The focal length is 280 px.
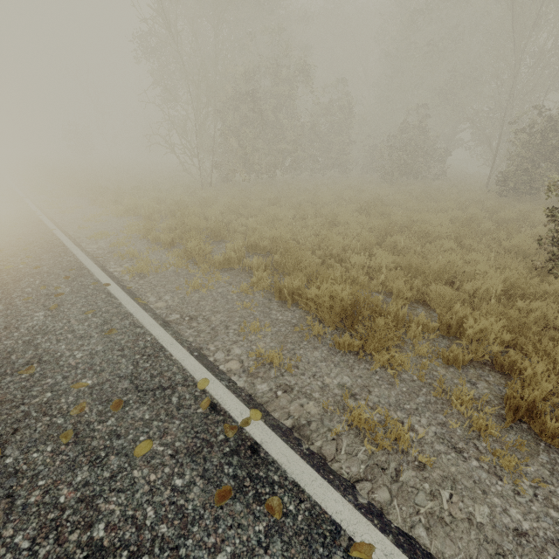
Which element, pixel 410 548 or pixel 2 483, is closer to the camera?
pixel 410 548

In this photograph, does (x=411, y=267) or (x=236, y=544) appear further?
(x=411, y=267)

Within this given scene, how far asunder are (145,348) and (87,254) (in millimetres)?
4338

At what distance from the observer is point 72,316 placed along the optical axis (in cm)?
396

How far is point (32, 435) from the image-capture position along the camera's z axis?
232 centimetres

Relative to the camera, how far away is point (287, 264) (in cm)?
562

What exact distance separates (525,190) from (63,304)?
56.6 feet

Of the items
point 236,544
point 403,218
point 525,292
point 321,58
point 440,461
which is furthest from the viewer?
point 321,58

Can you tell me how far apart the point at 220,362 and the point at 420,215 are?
324 inches

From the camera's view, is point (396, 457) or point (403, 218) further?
point (403, 218)

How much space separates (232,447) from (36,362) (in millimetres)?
2477

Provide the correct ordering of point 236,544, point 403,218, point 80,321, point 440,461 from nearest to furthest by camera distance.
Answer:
point 236,544 → point 440,461 → point 80,321 → point 403,218

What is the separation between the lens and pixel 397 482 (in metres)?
2.23

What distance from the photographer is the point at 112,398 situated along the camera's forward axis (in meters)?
2.69

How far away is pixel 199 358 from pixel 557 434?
11.6 feet

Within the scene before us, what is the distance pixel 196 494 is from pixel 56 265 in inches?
224

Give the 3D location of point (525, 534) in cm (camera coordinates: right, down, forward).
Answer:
(171, 178, 195)

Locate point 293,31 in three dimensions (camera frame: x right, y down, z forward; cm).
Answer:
(96, -1750, 1975)

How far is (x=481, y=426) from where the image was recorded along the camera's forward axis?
8.57ft

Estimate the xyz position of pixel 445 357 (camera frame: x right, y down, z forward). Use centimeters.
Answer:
(205, 96, 345)

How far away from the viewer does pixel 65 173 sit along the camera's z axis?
20.1m

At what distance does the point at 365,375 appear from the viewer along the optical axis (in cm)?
329

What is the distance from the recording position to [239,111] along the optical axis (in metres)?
14.8
